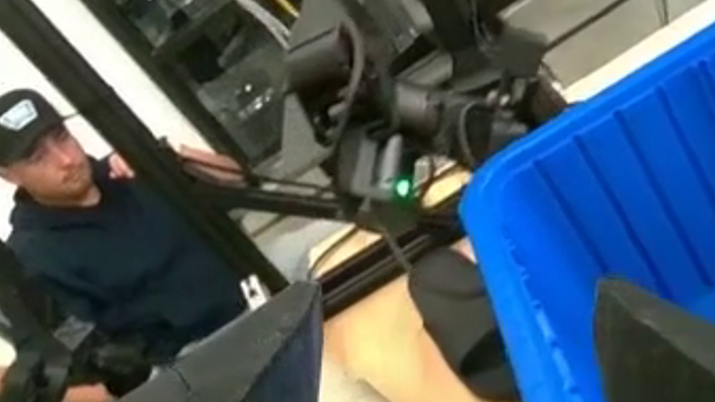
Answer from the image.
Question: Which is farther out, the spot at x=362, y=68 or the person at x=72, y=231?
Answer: person at x=72, y=231

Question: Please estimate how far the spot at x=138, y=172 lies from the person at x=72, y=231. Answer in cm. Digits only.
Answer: 101.9

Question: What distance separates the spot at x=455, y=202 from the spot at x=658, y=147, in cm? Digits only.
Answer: 38.7

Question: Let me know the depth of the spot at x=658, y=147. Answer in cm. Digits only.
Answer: 48.0

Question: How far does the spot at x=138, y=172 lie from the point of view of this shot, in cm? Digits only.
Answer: 76.2

